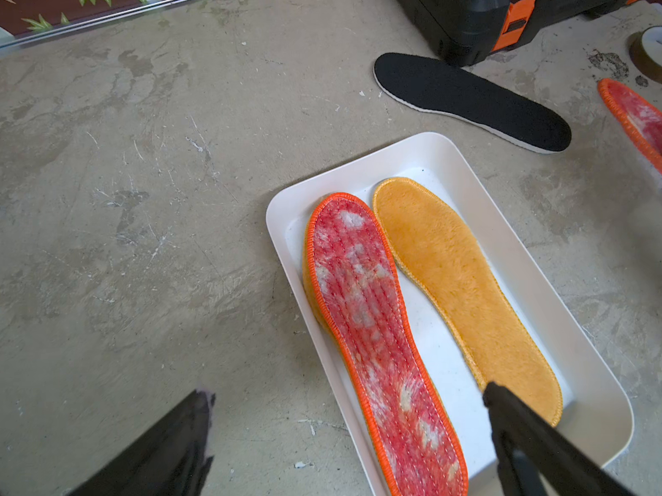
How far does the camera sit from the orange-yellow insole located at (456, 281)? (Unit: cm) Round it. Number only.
24
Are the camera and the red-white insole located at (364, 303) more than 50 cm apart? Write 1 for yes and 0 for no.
0
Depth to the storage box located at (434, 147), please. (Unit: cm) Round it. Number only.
27
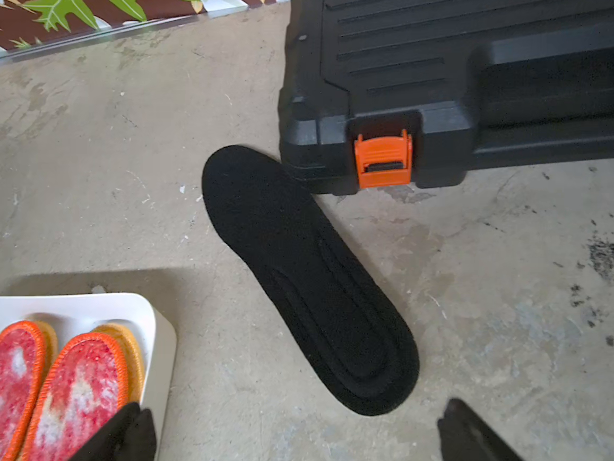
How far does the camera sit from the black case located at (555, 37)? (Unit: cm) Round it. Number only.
22
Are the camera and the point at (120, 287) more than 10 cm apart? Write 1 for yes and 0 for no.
1
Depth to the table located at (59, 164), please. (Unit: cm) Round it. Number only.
37
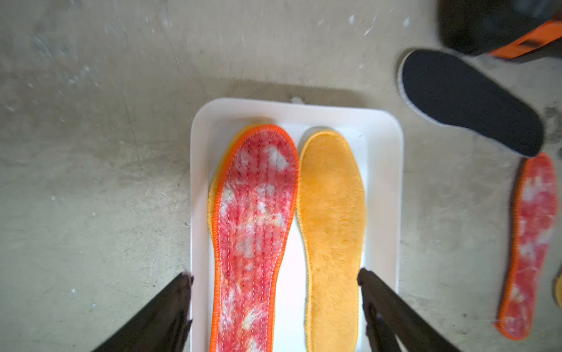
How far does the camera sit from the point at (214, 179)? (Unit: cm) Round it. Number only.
18
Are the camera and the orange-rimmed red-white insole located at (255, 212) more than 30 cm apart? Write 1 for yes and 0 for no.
0
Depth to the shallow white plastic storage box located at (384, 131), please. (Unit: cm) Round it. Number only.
19
